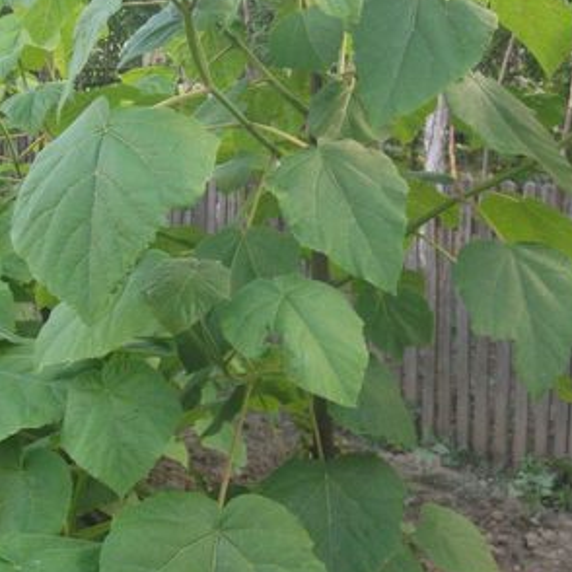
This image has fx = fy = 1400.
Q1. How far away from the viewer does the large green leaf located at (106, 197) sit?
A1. 6.6 ft.

